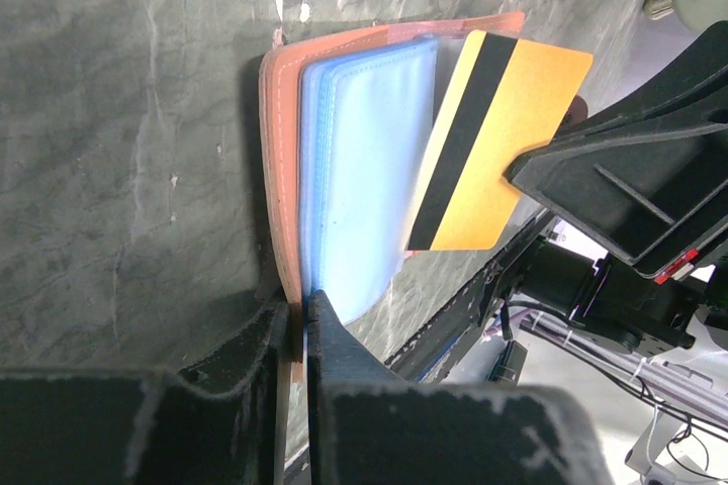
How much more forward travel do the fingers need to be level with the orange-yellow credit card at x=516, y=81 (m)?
0.062 meters.
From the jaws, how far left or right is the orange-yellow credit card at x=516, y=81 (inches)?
3.0 inches to the right.
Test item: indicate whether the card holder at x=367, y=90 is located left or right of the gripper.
Right.
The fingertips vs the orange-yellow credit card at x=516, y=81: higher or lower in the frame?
Lower.
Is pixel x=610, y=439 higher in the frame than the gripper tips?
No.
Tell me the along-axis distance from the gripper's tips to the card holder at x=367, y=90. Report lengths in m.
0.032 meters.
